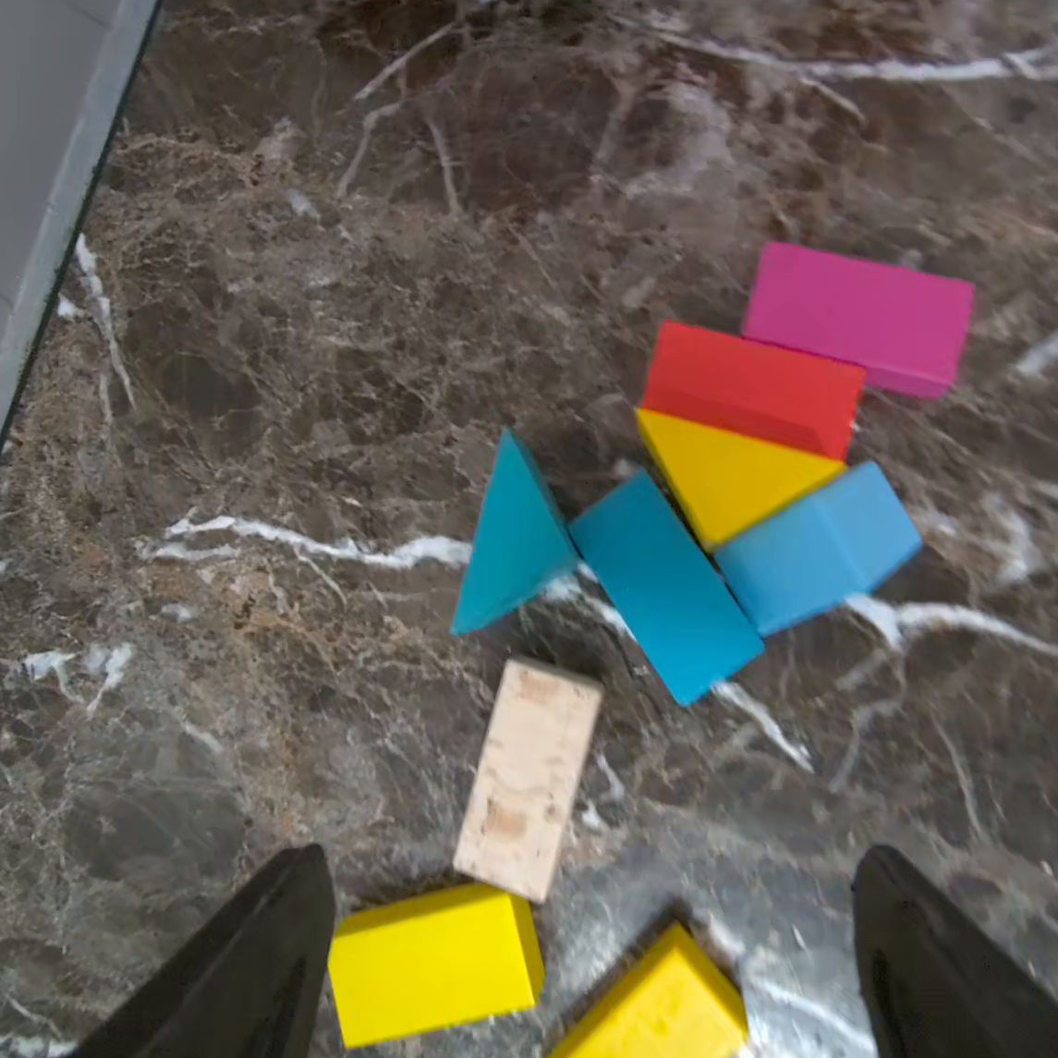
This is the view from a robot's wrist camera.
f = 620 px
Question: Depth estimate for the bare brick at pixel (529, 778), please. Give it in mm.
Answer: 181

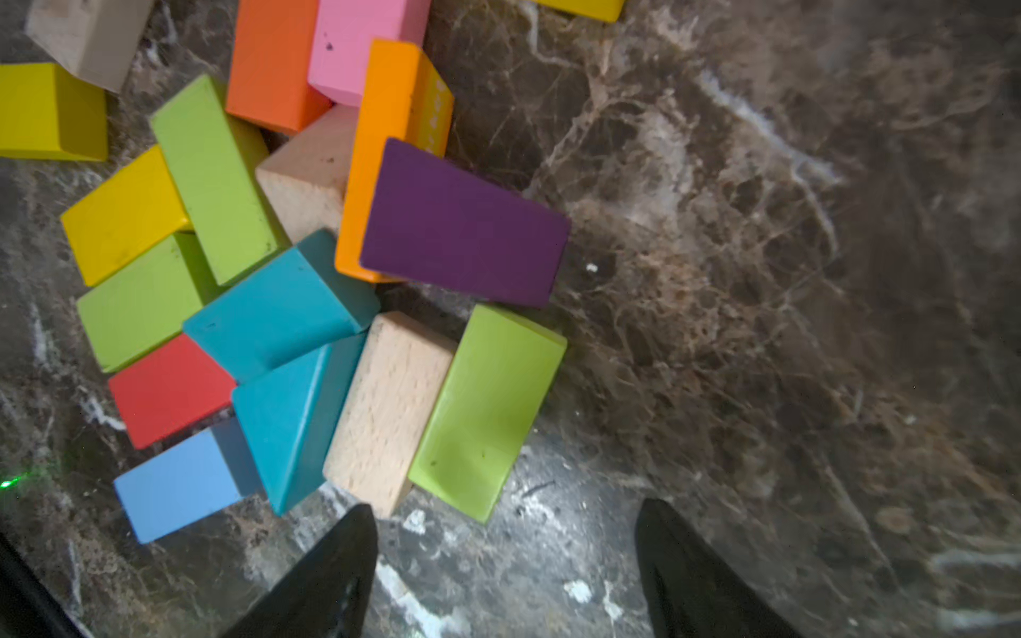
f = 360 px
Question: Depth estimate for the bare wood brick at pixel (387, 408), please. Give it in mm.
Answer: 120

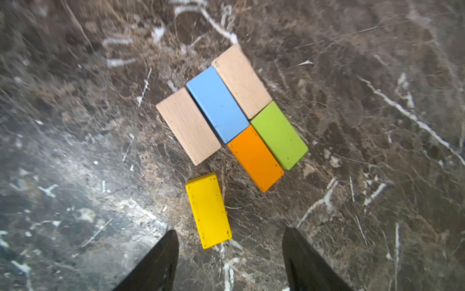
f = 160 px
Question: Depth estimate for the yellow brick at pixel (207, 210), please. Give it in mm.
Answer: 150

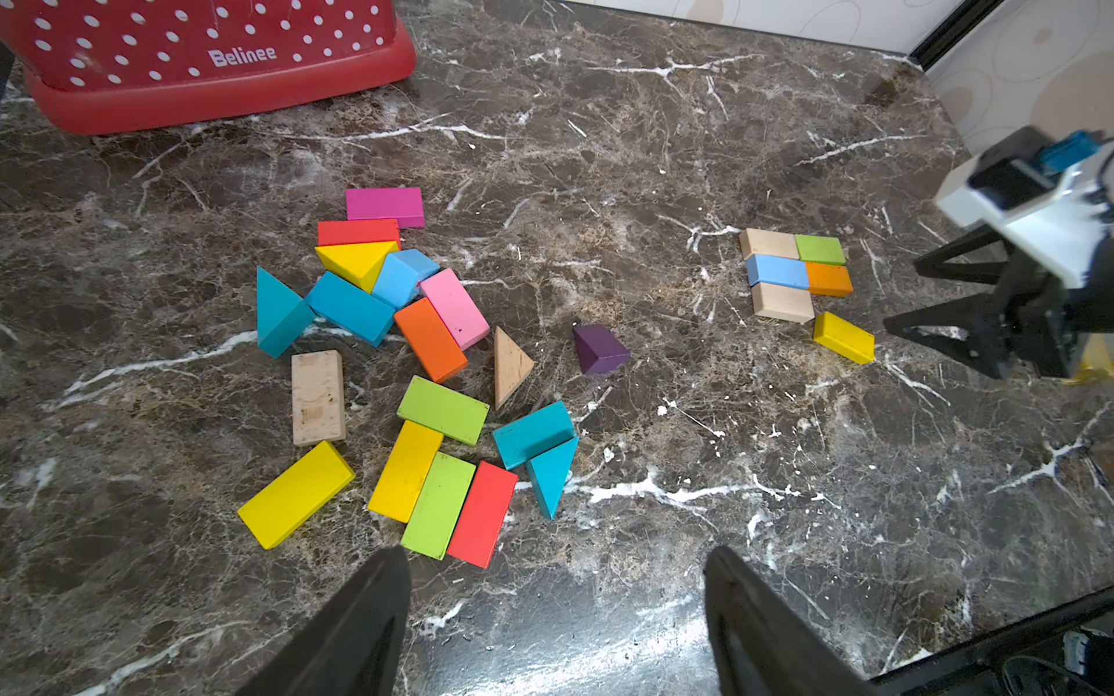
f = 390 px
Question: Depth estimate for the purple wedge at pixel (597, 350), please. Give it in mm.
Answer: 310

